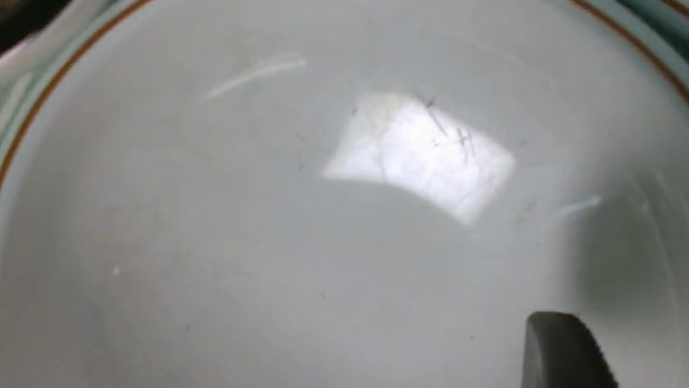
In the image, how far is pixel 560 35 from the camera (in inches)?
4.21

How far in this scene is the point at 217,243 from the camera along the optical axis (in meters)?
0.142

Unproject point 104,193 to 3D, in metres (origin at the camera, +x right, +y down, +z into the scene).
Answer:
(-0.042, 0.000, 0.130)

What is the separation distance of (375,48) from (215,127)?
1.27 inches

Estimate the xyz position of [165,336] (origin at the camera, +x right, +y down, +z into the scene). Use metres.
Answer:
(-0.034, 0.027, 0.142)

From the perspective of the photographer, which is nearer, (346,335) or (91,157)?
(91,157)

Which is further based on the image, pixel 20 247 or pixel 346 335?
pixel 346 335

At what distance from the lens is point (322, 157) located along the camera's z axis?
0.136 m

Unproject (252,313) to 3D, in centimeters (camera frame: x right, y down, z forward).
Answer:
(-1.8, 2.4, 14.8)

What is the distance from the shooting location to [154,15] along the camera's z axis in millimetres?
112

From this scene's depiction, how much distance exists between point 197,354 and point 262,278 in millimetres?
19

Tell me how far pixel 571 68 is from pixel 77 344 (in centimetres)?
9.6

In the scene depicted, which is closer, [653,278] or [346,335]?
[653,278]

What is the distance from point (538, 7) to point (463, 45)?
1.4 cm

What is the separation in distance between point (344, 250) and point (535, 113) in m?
0.046

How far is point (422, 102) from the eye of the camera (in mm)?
126

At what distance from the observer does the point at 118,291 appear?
0.136 metres

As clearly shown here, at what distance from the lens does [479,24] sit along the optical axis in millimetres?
111

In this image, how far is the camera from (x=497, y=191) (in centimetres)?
13.1

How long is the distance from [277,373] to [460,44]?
76 mm

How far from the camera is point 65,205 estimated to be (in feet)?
0.420
